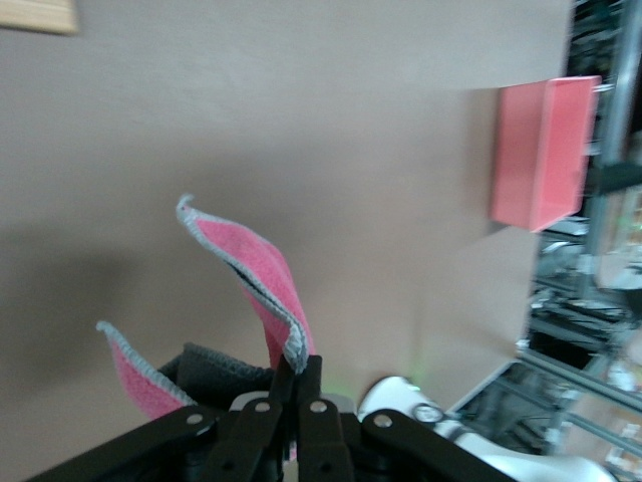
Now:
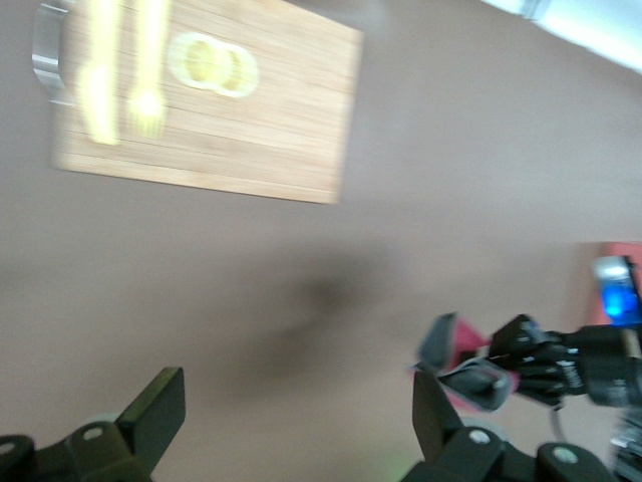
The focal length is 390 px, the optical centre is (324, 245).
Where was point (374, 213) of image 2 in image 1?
[163, 50]
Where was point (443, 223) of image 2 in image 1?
[283, 65]
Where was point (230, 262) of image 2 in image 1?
out of view
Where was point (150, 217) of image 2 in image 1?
out of view
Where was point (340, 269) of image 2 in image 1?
[128, 143]
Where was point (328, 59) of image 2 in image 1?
out of view
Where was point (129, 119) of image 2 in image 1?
out of view
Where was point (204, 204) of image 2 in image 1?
out of view
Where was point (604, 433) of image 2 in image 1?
[516, 296]
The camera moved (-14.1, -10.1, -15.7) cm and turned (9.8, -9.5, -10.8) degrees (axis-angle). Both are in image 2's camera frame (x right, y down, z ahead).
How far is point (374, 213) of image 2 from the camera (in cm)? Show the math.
Same point in image 1: (163, 50)
Lens distortion: small
Corrected for the turn = (163, 50) rotated by (-9.8, 9.5, 10.8) degrees = (271, 116)
Disparity in x = 271 - 374 = -103 px
Pixels from centre = 271 - 324 = -53 px
Depth = (focal length * move right - pixels from centre * move ahead) / disparity = (390 * (-14.1) - (-53) * (-15.7)) / (-103) = (-5499 - 832.1) / (-103) = -6331.1 / (-103) = 61.5 cm
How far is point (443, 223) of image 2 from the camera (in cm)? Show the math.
Same point in image 1: (283, 65)
Lens distortion: small
Corrected for the turn = (283, 65) rotated by (-9.8, 9.5, 10.8) degrees = (375, 142)
Disparity in y = 142 - 223 = -81 px
Pixels from centre = 142 - 245 = -103 px
Depth = (focal length * move down - pixels from centre * move ahead) / disparity = (390 * (-10.1) - (-103) * (-15.7)) / (-81) = (-3939 - 1617.1) / (-81) = -5556.1 / (-81) = 68.6 cm
